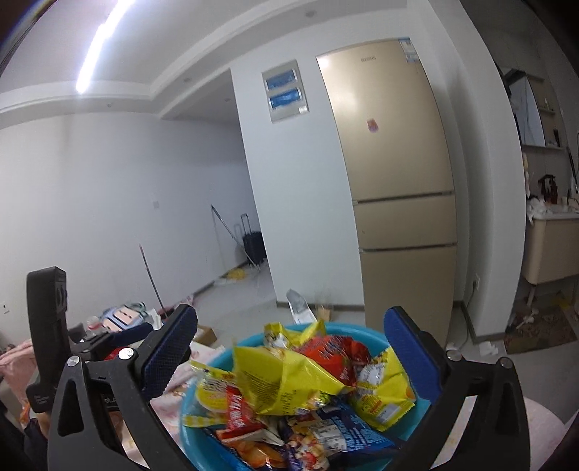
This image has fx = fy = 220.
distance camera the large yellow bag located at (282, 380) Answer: 16.8 cm.
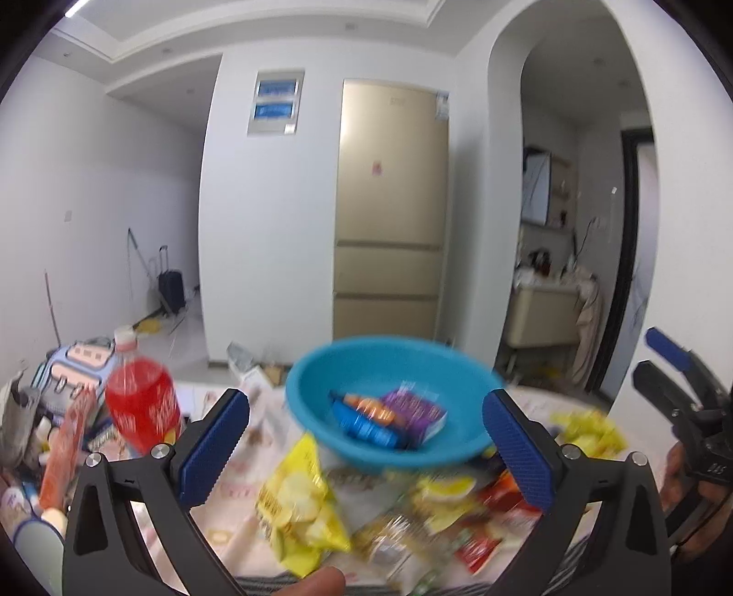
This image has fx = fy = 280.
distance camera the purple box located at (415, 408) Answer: 45.4 cm.
